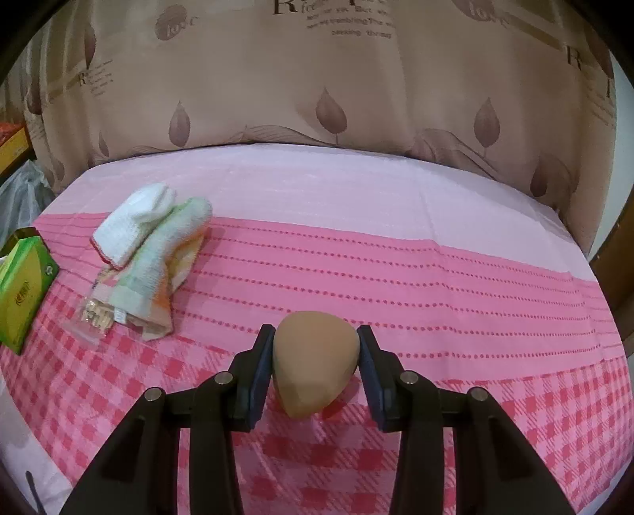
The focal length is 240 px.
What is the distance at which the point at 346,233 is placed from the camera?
8.76 inches

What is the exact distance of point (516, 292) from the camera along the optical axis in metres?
0.177

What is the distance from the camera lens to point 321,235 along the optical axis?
0.219m

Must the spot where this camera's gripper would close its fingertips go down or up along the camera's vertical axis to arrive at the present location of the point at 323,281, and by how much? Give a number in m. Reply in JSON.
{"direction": "up", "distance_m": 0.026}

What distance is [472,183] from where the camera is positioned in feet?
1.036

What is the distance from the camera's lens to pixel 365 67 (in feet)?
0.797

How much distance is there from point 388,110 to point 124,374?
41.9 cm

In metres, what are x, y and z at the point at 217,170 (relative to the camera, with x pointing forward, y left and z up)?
(0.314, 0.143, 0.142)

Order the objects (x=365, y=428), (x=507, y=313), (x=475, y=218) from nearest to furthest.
(x=365, y=428) → (x=507, y=313) → (x=475, y=218)

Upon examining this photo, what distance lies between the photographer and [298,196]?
26.3 cm

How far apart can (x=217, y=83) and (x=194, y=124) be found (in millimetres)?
88

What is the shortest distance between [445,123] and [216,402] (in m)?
0.422

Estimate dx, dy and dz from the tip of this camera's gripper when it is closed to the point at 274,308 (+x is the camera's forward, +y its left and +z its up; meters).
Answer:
(0.037, 0.030, 0.009)

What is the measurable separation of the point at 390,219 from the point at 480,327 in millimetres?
138

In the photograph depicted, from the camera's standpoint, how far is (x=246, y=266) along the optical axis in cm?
19.2

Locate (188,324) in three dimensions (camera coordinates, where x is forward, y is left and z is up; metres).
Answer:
(0.154, 0.090, -0.040)

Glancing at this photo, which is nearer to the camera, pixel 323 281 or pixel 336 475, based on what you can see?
pixel 336 475

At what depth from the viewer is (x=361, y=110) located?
298 mm

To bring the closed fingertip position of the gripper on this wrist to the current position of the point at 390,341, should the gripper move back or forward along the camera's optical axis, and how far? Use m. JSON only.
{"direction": "forward", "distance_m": 0.022}

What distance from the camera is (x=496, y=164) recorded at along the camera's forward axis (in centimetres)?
31.8

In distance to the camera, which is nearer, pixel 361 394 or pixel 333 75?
pixel 361 394

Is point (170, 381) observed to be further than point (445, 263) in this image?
No

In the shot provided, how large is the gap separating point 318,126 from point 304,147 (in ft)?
0.135

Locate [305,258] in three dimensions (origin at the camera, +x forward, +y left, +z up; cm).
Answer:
(19.9, 0.9, 0.8)

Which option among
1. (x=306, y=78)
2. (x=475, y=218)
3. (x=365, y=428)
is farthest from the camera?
(x=306, y=78)

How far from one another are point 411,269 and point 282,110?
313 mm

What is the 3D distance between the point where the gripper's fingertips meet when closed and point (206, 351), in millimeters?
76
